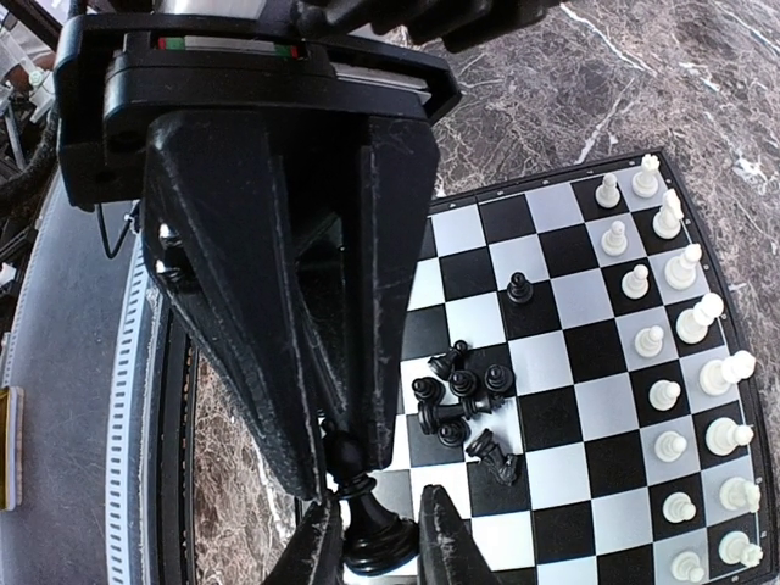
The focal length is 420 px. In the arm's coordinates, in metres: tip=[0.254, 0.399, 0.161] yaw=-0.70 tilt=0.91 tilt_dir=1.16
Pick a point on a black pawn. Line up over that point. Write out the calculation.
Black pawn: pixel (443, 365)
Going straight down, the gripper lands at: (380, 505)
Offset right in the picture: about -0.007 m, after correcting for the viewing angle (in raw pixels, the point is right of the landing spot)
Offset up in the picture: about 0.064 m
Picture right, in the arm's axes = (cos(yaw), sin(yaw)) = (cos(-0.70), sin(-0.70)) = (0.765, -0.644)
Picture up, in the arm's axes = (-sin(yaw), cos(yaw)) = (0.644, 0.765)
Move = offset right * picture right + offset up * picture up = -0.007 * (0.765, -0.644) + 0.064 * (0.644, 0.765) = (0.036, 0.053) m
Target = tip + move = (0.254, 0.399) + (0.036, 0.053) = (0.290, 0.452) m
Distance to move = sqrt(0.036^2 + 0.053^2) = 0.064 m
Lined up to begin with (within 0.02 m)? 0.064 >= 0.02, so no
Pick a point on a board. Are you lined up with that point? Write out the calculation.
Board: pixel (580, 521)
Going straight down, the gripper lands at: (380, 505)
Offset right in the picture: about 0.062 m
Offset up in the picture: about -0.027 m
Picture right, in the arm's axes = (cos(yaw), sin(yaw)) = (cos(-0.70), sin(-0.70)) = (0.765, -0.644)
Picture up, in the arm's axes = (-sin(yaw), cos(yaw)) = (0.644, 0.765)
Move = offset right * picture right + offset up * picture up = 0.062 * (0.765, -0.644) + (-0.027) * (0.644, 0.765) = (0.030, -0.061) m
Target = tip + move = (0.254, 0.399) + (0.030, -0.061) = (0.284, 0.338) m
Distance to move = sqrt(0.030^2 + (-0.061)^2) = 0.068 m
Lined up (within 0.02 m)? 0.068 >= 0.02, so no
